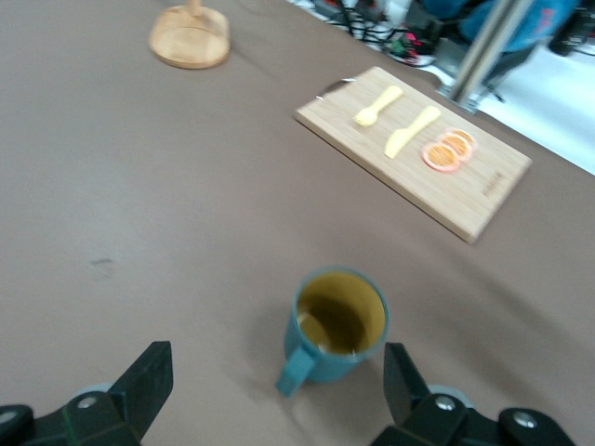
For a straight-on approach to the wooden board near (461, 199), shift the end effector twenty-four centimetres right and seven centimetres up.
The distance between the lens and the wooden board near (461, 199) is fifty-two centimetres.
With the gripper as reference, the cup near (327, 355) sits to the right.
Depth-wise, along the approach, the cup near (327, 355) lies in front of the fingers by thirteen centimetres.
